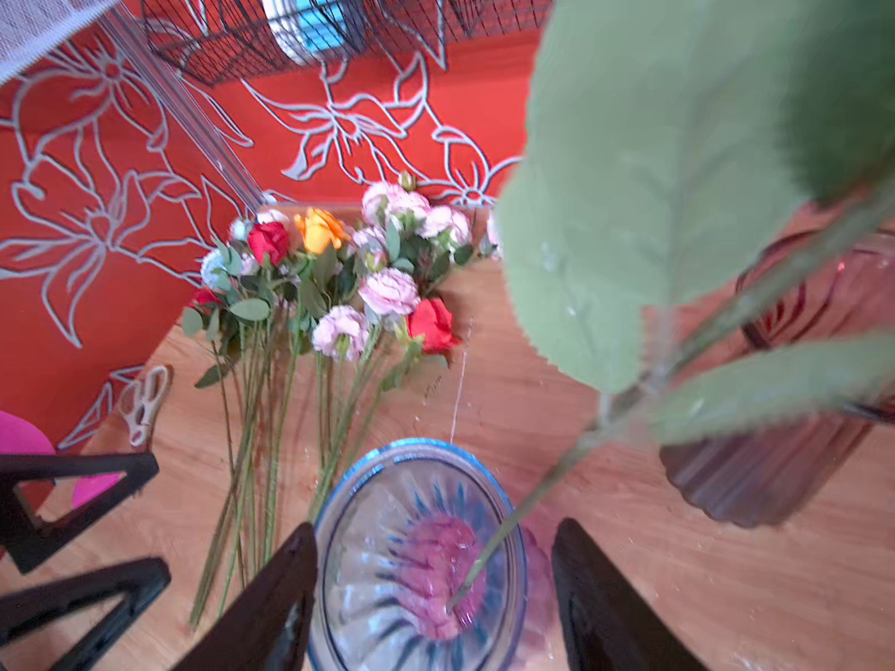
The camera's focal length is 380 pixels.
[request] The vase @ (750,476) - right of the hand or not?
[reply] Yes.
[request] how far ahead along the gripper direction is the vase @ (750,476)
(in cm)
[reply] It's 12.0 cm.
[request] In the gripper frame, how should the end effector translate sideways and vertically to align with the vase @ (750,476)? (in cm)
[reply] Move the gripper 20.5 cm to the right and 10.6 cm down.
